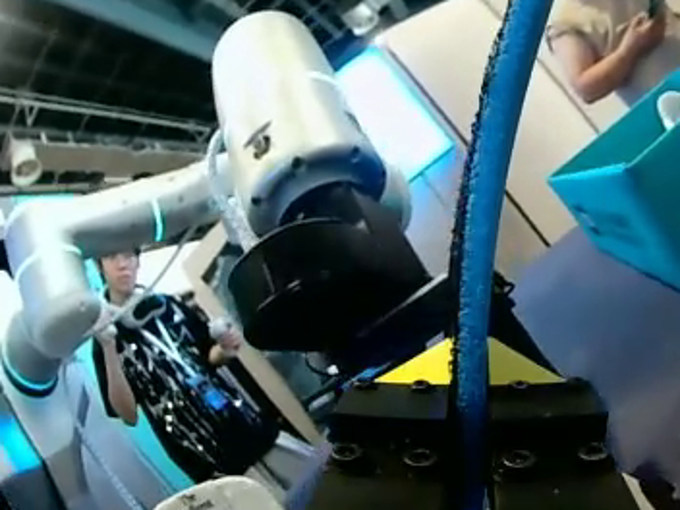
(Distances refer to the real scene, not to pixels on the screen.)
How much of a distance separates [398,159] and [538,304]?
1355 millimetres

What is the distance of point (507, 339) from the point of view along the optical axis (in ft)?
0.591

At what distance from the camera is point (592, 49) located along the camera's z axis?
959mm

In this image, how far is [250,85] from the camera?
0.851 feet

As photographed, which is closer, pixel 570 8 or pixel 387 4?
pixel 570 8

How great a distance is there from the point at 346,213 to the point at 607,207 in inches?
11.01

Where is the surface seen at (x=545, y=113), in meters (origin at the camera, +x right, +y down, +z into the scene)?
(1.023, -0.719, 1.776)

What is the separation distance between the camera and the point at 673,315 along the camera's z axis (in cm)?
26.0

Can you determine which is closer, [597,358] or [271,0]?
[597,358]

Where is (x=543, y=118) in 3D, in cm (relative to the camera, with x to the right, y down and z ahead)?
(100.7, -68.4, 177.4)

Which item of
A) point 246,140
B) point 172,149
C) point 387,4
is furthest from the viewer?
point 172,149

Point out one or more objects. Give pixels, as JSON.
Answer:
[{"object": "insole", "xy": [503, 103]}]

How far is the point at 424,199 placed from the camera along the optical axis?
1891mm

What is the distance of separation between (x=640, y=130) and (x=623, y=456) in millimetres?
548

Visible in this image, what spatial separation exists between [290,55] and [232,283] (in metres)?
0.179

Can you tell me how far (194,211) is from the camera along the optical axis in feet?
2.146

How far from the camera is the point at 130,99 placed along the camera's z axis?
4.574 m

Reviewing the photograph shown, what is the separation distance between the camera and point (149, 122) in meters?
5.160
